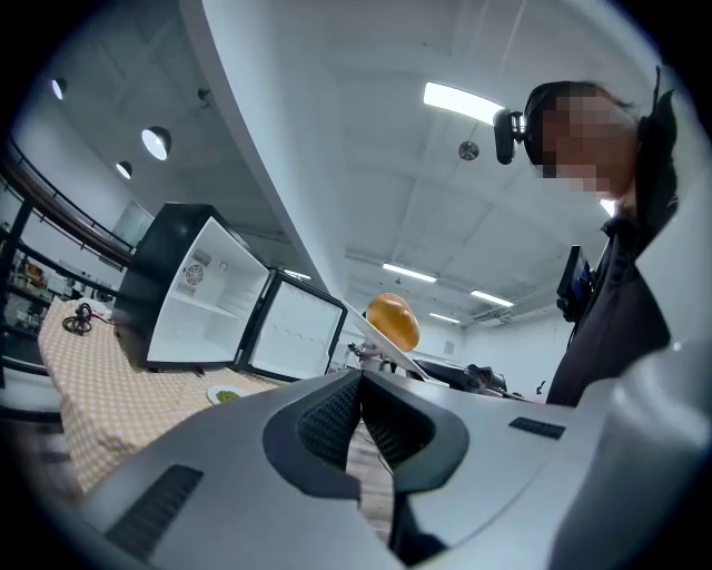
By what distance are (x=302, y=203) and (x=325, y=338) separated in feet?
6.292

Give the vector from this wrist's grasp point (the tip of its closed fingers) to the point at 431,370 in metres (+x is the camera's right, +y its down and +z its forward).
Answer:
(0.094, 0.063, 0.098)

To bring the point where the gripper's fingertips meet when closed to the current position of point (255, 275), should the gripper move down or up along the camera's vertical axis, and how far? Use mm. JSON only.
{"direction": "up", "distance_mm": 102}

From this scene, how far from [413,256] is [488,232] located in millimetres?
1958

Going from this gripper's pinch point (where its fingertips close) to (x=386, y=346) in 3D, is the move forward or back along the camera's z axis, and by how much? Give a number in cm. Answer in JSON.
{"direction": "forward", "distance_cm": 5.7}

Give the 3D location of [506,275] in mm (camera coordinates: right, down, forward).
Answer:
(4007, -289, 3637)

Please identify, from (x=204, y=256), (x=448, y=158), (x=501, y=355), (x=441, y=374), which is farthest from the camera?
(x=501, y=355)

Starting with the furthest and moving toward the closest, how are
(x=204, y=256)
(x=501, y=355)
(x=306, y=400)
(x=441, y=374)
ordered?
(x=501, y=355) → (x=204, y=256) → (x=441, y=374) → (x=306, y=400)

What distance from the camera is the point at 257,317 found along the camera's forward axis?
2.108 ft

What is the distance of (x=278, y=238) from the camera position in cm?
425.3

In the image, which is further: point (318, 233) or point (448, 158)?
point (318, 233)

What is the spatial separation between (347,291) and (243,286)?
19.719 ft

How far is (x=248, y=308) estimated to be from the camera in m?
0.650

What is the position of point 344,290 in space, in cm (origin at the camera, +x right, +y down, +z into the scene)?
(-48.3, 13.9, 616.6)

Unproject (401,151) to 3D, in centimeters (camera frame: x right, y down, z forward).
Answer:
(66.7, -205.9, 212.7)

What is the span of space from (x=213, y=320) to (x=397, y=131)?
9.600 ft

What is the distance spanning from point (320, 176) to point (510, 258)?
14.361 ft

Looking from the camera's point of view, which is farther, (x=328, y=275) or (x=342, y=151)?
(x=328, y=275)

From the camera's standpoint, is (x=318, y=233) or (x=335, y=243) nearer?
(x=318, y=233)

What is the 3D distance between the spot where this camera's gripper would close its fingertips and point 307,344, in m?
0.729

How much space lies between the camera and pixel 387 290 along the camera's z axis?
623.7 cm

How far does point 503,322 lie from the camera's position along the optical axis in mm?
4456

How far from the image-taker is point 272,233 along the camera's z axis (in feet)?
13.759

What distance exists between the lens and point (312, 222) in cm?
246.3

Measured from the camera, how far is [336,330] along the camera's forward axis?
0.855 m

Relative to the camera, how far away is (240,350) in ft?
1.978

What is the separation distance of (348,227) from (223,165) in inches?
122.89
